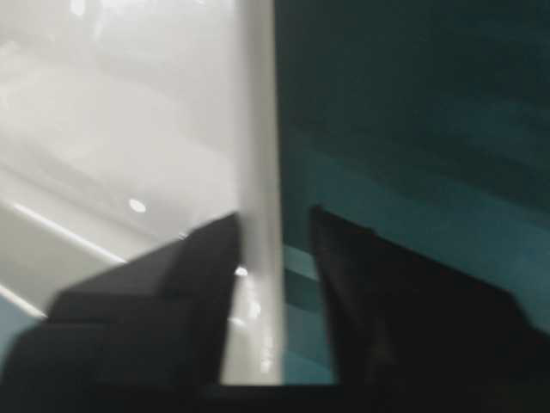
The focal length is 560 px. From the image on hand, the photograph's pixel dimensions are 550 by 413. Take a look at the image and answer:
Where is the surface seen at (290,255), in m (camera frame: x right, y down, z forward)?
(0.007, 0.016, 0.216)

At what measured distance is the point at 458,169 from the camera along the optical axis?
0.539ft

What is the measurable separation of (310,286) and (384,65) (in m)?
0.093

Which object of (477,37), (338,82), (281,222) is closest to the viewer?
(477,37)

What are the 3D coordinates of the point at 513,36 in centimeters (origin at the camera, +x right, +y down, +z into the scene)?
(6.1, -4.5, 14.0)

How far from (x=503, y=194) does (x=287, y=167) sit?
0.072 meters

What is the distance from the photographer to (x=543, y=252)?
16.2 centimetres

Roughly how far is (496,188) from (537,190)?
1.1 centimetres

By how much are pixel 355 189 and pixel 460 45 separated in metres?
0.058

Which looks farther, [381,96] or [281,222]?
[281,222]

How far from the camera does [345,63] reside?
0.168m

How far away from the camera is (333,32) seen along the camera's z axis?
0.165 m

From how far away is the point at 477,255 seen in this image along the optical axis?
17.4 cm

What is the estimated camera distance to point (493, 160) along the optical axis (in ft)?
0.516

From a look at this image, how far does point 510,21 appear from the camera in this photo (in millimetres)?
138

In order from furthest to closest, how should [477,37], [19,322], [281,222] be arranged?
[19,322] → [281,222] → [477,37]

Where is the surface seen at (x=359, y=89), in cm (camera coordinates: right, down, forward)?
(2.7, -3.8, 16.9)

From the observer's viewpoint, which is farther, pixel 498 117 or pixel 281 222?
pixel 281 222

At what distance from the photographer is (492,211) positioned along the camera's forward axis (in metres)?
0.164

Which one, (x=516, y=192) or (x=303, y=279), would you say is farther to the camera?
(x=303, y=279)

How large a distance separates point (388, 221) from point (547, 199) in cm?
5.0

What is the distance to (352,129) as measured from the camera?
0.177 meters

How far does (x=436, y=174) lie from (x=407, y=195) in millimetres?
13
